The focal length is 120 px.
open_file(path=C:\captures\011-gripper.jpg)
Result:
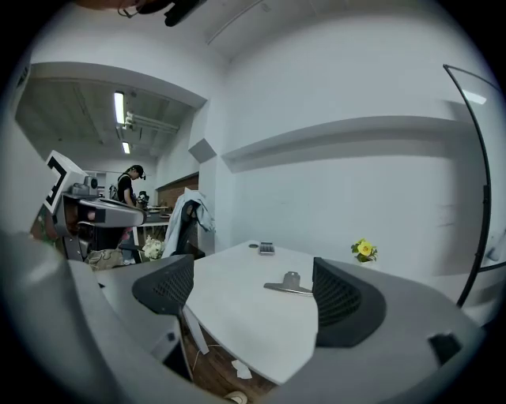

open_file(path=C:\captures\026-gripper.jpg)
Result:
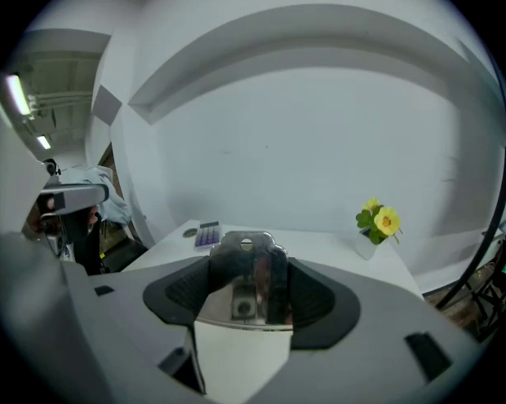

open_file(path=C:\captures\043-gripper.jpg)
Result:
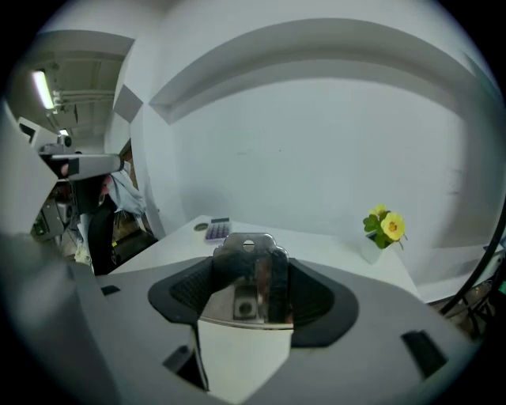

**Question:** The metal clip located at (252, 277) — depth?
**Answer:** 3.8 inches

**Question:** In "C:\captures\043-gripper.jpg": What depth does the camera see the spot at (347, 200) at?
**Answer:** 15.3 inches

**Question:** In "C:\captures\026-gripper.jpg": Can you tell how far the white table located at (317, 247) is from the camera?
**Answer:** 13.1 inches

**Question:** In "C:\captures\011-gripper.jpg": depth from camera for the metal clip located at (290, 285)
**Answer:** 13.4 inches

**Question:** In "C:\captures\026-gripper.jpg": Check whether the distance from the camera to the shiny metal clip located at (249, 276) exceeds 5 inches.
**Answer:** no

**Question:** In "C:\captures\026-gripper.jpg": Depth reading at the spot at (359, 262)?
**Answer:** 9.6 inches

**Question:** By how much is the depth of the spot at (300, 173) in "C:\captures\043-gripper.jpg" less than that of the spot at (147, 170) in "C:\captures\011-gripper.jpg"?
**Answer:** 136.6 inches

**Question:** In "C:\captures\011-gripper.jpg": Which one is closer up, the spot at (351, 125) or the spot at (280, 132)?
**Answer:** the spot at (351, 125)

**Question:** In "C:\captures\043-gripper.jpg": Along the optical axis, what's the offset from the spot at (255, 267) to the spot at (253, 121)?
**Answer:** 13.9 inches

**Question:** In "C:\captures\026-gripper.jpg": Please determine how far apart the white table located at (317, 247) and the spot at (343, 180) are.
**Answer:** 10.0 inches

